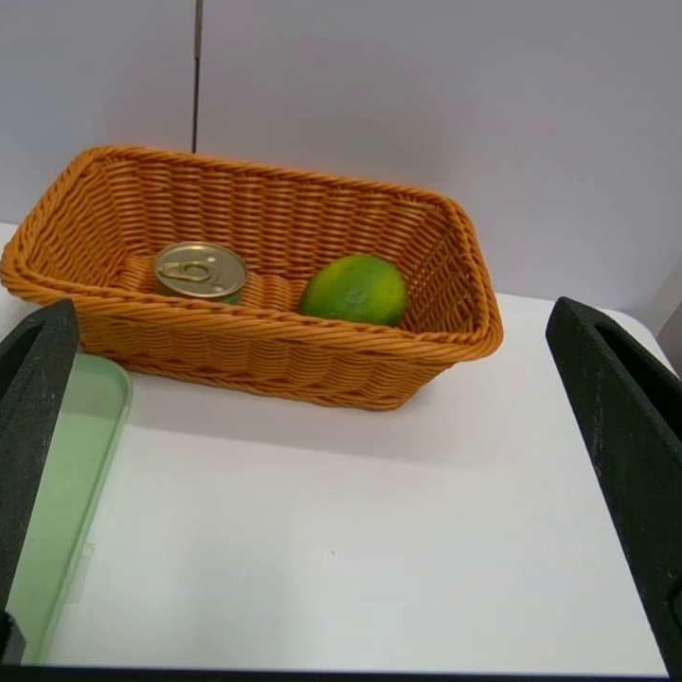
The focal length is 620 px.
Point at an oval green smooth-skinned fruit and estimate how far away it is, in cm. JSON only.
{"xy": [354, 288], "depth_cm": 40.4}
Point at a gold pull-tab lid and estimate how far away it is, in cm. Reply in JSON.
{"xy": [199, 270], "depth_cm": 43.8}
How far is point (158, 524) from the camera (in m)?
0.34
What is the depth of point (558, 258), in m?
0.53
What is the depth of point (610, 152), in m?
0.46
